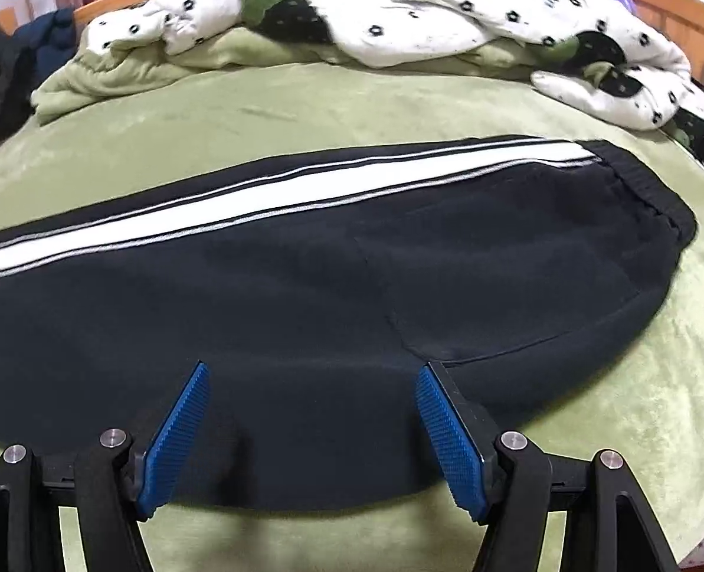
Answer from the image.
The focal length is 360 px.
### The surface at (210, 194) further away than the surface at (395, 444)?
yep

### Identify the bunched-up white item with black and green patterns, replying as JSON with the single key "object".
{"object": "blanket"}

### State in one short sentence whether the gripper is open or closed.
The gripper is open.

### Could you figure out which of the surface at (598, 314) and the surface at (380, 451) is farther away?
the surface at (598, 314)

### So how far away from us is the bed at (307, 119) in this picture (centimetres)?
about 42.2 centimetres

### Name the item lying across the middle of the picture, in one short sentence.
It is a pair of black pants, laid out sideways.

